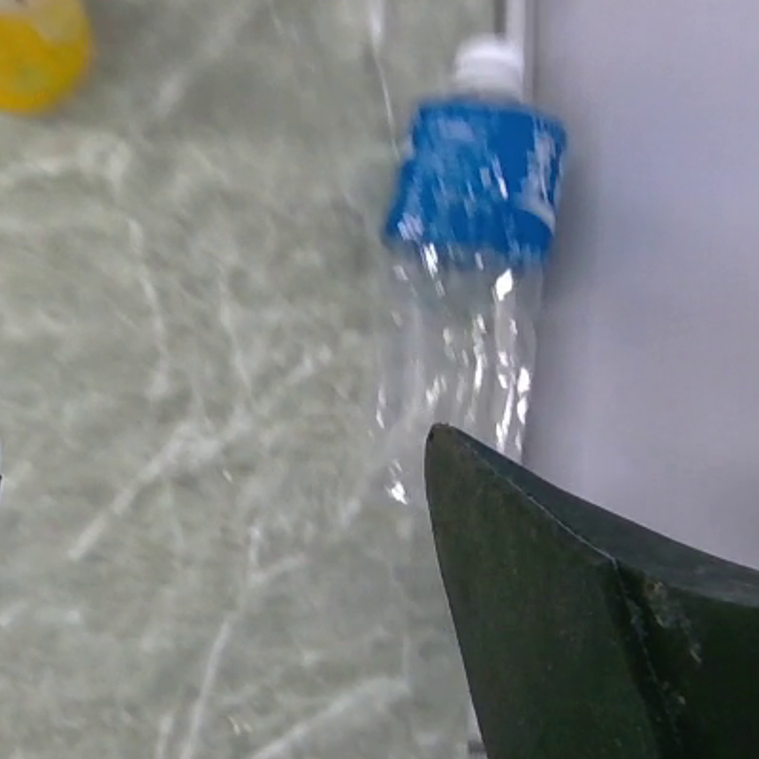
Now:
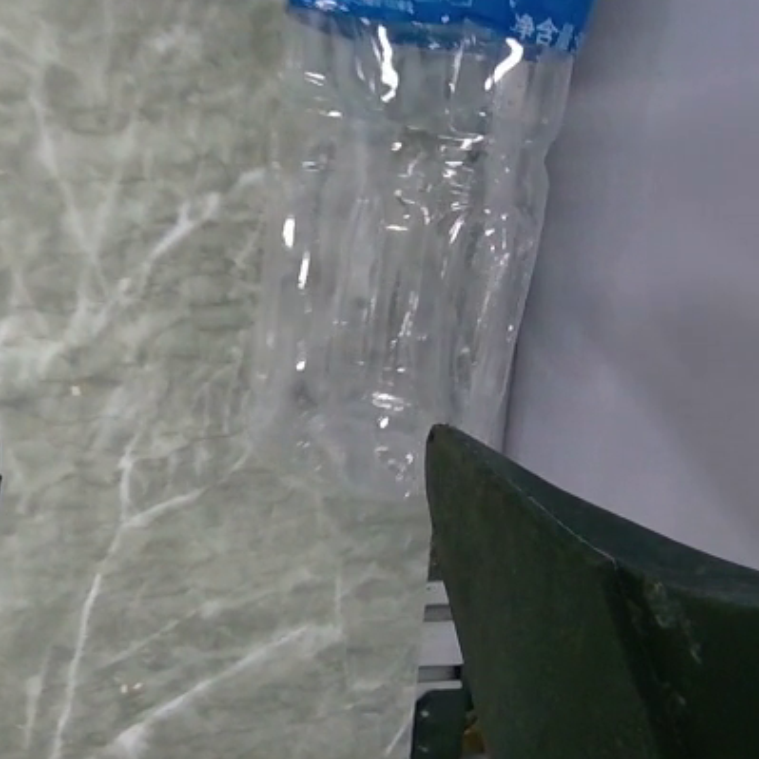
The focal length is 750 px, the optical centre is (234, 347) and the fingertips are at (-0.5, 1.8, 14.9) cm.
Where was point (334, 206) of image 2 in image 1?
[404, 357]
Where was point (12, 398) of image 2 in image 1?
[182, 478]
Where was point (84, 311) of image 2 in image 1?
[237, 419]
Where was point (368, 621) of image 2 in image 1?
[427, 677]
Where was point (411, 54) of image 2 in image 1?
[452, 263]
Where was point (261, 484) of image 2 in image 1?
[349, 553]
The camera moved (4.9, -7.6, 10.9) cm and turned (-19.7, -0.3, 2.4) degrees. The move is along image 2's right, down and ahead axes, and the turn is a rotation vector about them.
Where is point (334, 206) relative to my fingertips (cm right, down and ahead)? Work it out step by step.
In image 1: (404, 357)
Lens distortion: small
Without the rotation = (404, 357) rotated by (19.7, 0.3, -2.4) degrees = (413, 82)
Disparity in y = 82 - 206 = -124 px
Pixels from centre = 82 - 347 = -265 px
Depth = (focal length * move down - pixels from centre * move ahead) / disparity = (750 * (-7.6) - (-265) * 10.9) / (-124) = (-5700 - (-2888.5)) / (-124) = -2811.5 / (-124) = 22.7 cm
Right of the camera = (x - centre x) * depth / focal length = (334 - 234) * 22.7 / 750 = 3.0 cm
Down from the camera = (y - centre y) * depth / focal length = (206 - 347) * 22.7 / 750 = -4.3 cm
Offset = (right, down, depth) - fingertips = (3.0, -4.3, 22.7) - (-0.5, 1.8, 14.9) = (3.5, -6.1, 7.8) cm
Is that point where the fingertips would close? no
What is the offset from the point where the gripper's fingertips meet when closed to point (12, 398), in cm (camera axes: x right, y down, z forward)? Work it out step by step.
In image 1: (182, 478)
Lens distortion: small
Without the rotation = (182, 478) rotated by (19.7, 0.3, -2.4) degrees = (186, 220)
Disparity in y = 220 - 398 = -178 px
Pixels from centre = 220 - 347 = -127 px
Depth = (focal length * move down - pixels from centre * move ahead) / disparity = (750 * (-7.6) - (-127) * 10.9) / (-178) = (-5700 - (-1384.3)) / (-178) = -4315.7 / (-178) = 24.2 cm
Right of the camera = (x - centre x) * depth / focal length = (12 - 234) * 24.2 / 750 = -7.2 cm
Down from the camera = (y - centre y) * depth / focal length = (398 - 347) * 24.2 / 750 = 1.6 cm
Offset = (right, down, depth) - fingertips = (-7.2, 1.6, 24.2) - (-0.5, 1.8, 14.9) = (-6.7, -0.2, 9.3) cm
Is that point where the fingertips would close? no
